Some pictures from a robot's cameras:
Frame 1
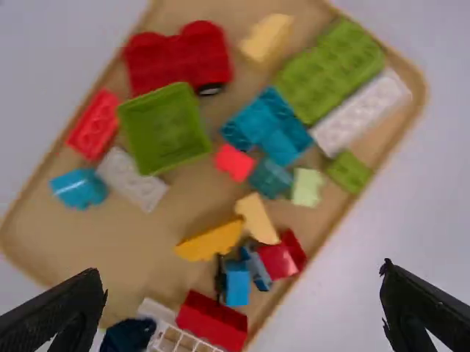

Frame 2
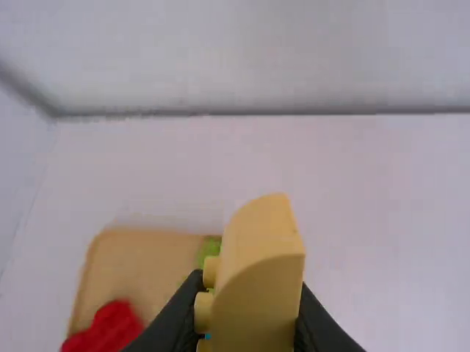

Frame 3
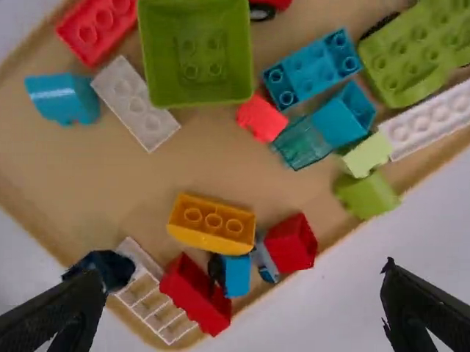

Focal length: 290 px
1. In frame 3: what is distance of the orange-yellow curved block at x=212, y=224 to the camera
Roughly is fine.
It's 222 millimetres away.
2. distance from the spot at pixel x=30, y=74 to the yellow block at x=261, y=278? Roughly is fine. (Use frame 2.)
My estimate is 512 millimetres.
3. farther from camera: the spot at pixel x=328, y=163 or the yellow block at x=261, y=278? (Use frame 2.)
The spot at pixel x=328, y=163.
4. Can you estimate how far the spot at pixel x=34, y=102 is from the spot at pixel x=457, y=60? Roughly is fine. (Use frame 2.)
Close to 561 millimetres.
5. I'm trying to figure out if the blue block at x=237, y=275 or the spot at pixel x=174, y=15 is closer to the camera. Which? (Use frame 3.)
It looks like the spot at pixel x=174, y=15 is nearer.
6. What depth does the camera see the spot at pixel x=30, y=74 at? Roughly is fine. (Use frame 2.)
It's roughly 422 millimetres from the lens.
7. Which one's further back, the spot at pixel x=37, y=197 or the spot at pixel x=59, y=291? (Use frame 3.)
It would be the spot at pixel x=37, y=197.
